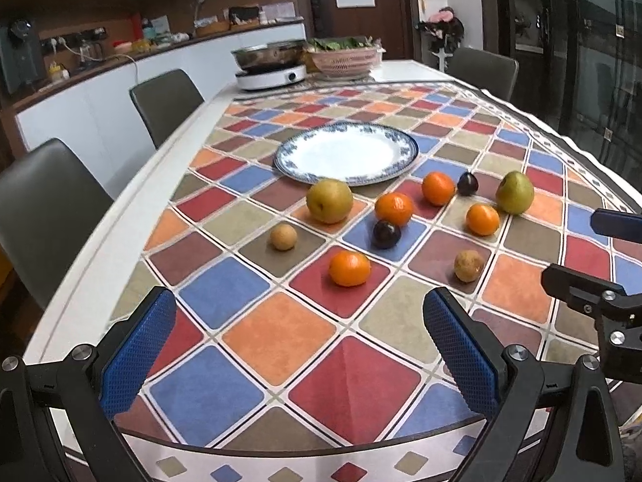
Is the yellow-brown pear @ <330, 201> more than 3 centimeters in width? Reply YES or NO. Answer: YES
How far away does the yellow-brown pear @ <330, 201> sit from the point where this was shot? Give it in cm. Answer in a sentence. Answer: The estimated depth of the yellow-brown pear @ <330, 201> from the camera is 30.1 centimeters.
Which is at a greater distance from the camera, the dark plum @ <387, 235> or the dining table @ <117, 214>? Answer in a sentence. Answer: Seen from the camera, of the dark plum @ <387, 235> and the dining table @ <117, 214> the further one is the dining table.
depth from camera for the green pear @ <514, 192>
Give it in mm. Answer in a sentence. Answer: The camera sees the green pear @ <514, 192> at a depth of 268 millimeters.
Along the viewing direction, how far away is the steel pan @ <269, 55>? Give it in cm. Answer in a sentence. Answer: The steel pan @ <269, 55> lies at roughly 87.8 centimeters from the camera.
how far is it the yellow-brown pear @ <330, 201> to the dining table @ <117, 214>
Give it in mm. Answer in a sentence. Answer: The yellow-brown pear @ <330, 201> and the dining table @ <117, 214> sit about 337 millimeters from each other.
